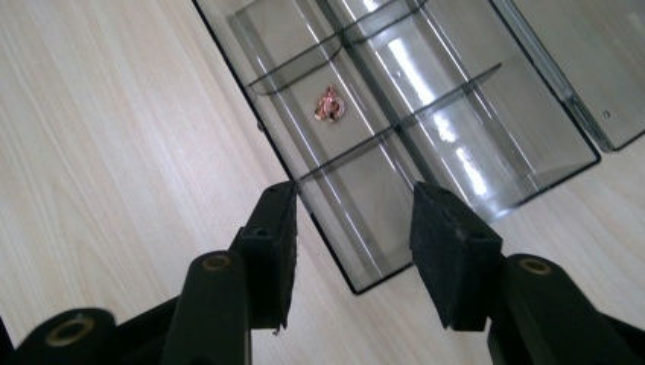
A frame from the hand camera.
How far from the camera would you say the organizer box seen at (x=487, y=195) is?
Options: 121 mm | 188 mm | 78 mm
188 mm
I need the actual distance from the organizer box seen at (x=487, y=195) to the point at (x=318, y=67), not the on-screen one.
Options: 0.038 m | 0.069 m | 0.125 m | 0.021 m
0.125 m
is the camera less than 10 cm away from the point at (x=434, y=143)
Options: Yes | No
No
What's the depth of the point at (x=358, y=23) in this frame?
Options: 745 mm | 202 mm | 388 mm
202 mm
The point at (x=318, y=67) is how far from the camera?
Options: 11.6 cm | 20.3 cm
20.3 cm
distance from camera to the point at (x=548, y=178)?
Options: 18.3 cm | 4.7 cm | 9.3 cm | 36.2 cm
18.3 cm
